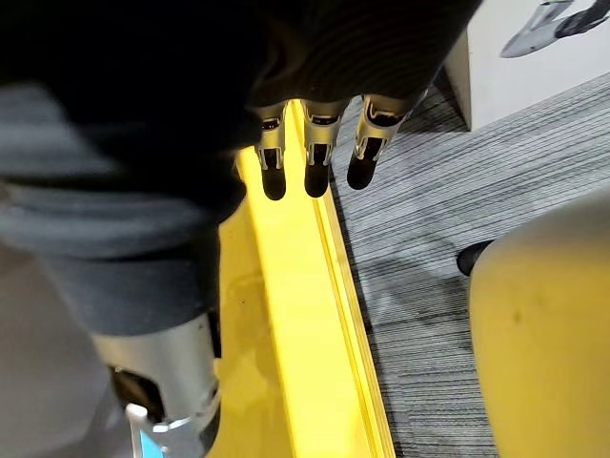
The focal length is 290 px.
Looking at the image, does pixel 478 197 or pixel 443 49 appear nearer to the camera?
pixel 443 49

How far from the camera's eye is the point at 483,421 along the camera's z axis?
0.51m

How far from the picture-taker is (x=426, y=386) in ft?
1.82

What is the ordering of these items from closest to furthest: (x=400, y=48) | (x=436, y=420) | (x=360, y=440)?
(x=400, y=48) → (x=360, y=440) → (x=436, y=420)

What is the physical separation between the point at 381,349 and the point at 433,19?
0.62 m

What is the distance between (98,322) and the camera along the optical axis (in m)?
0.06

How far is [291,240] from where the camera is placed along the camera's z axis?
480mm

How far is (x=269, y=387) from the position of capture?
47.4 centimetres

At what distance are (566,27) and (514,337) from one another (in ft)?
1.23

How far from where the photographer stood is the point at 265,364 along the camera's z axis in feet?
1.57

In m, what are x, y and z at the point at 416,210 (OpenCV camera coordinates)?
(0.236, -0.059, 0.570)

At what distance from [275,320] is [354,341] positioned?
13.4cm

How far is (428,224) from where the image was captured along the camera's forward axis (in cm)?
55.8

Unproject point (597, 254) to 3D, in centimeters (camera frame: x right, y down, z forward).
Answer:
(12.5, 0.6, 11.8)

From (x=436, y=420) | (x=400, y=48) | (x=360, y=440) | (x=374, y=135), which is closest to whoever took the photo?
(x=400, y=48)

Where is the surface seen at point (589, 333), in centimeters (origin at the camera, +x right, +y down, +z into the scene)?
(12.0, 3.8, 11.6)

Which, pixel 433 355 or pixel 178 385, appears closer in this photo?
pixel 178 385

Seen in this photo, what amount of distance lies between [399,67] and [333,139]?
0.07m

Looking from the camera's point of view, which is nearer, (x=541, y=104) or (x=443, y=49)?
(x=443, y=49)

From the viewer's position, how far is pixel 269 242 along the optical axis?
19.66 inches

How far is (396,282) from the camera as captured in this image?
58.6 cm

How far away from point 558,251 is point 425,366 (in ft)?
1.64

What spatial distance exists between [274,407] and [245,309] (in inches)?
6.45
